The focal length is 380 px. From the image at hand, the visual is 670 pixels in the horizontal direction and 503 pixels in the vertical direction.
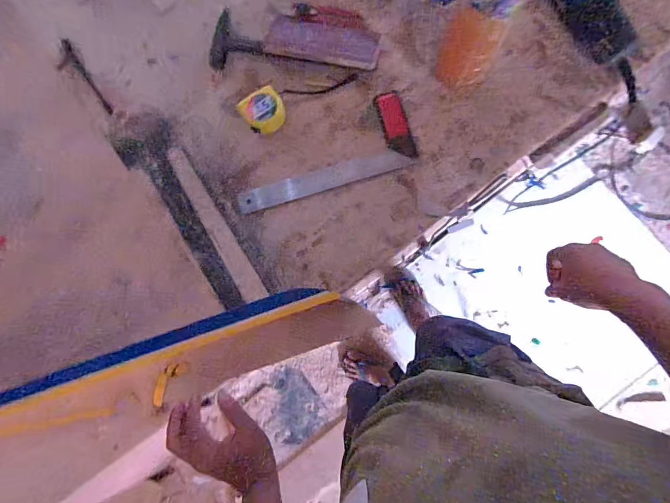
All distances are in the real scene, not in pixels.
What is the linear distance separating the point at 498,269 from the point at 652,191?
1.914ft

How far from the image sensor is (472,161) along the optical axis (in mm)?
620

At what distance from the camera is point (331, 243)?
2.039 feet

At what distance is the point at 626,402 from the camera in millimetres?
1210

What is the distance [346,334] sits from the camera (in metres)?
1.33

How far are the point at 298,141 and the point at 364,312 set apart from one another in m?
0.82

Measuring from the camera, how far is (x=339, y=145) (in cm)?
62.8

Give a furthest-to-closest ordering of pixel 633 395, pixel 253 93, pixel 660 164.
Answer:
pixel 660 164 → pixel 633 395 → pixel 253 93

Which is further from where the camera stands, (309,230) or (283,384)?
(283,384)

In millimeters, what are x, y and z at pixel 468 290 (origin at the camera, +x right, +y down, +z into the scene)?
(461, 134, 1328)

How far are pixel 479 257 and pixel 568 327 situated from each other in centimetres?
35.9

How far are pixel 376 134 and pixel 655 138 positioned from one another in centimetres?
125.8

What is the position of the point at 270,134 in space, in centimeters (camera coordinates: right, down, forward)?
(-10.4, -19.1, 62.5)

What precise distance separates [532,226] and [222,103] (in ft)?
3.63

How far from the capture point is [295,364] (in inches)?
52.86

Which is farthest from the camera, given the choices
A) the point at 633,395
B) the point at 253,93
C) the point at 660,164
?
the point at 660,164

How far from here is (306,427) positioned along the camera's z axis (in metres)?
1.29

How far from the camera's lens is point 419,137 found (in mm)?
617

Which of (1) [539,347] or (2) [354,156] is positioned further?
(1) [539,347]

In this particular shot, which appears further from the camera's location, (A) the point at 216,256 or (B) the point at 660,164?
(B) the point at 660,164

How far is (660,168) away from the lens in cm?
130.5

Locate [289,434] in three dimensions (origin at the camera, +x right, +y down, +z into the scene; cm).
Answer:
(-15.3, 61.7, 129.3)

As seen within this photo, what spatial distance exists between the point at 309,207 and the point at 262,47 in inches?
11.07
